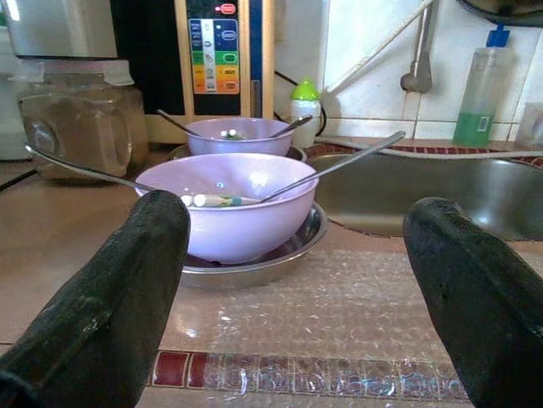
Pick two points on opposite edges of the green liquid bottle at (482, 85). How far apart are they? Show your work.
Real size ≈ 6.2 cm
Edge pixels: (468, 81), (502, 91)
Size in the image = √((502 − 468)² + (91 − 81)²) = 35 px
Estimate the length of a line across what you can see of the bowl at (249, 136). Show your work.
Real size ≈ 12.7 cm
Edge pixels: (187, 136), (291, 137)
Size in the image = √((291 − 187)² + (137 − 136)²) = 104 px
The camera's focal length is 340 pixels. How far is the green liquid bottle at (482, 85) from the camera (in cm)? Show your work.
Depth = focal length × real size / size in the image = 340 × 6.2 / 35 = 60.2 cm
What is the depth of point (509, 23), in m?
0.600
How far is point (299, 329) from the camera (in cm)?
21.7
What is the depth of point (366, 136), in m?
0.696
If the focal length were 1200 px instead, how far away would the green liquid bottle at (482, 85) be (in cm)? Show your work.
Depth = focal length × real size / size in the image = 1200 × 6.2 / 35 = 212.6 cm
